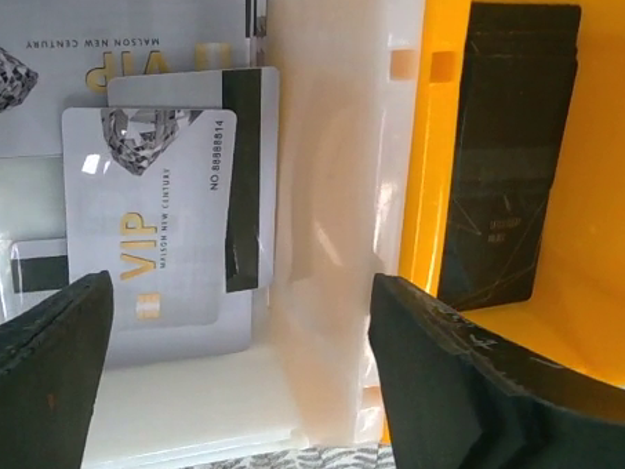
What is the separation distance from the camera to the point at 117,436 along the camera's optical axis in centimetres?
19.4

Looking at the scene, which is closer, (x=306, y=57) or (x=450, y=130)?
(x=450, y=130)

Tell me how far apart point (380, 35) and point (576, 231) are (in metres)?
0.15

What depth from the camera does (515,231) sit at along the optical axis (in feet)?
0.85

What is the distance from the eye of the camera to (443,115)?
0.475 feet

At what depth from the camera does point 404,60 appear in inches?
5.34

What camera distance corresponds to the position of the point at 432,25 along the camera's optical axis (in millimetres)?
136

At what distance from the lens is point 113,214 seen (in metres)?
0.19

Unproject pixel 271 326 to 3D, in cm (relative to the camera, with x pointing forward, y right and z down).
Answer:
(23.1, -1.7, 3.5)

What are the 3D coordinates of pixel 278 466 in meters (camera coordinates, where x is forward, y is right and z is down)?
(0.271, -0.016, 0.105)

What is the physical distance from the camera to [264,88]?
195 millimetres

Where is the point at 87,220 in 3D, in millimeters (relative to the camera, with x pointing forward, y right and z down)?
(190, -75, -5)

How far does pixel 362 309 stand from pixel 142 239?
0.271ft

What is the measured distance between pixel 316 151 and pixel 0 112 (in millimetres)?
100

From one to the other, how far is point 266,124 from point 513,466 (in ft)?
0.48

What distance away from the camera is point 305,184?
0.19 metres

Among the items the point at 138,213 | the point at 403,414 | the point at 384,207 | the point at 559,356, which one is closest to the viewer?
the point at 403,414

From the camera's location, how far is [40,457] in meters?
0.09

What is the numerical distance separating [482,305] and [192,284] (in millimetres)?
129

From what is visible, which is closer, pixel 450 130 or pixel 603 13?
pixel 450 130

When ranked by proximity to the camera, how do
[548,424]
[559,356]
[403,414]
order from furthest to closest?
1. [559,356]
2. [403,414]
3. [548,424]

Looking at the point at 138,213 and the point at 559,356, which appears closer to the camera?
the point at 138,213

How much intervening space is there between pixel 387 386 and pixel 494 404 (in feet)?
0.19
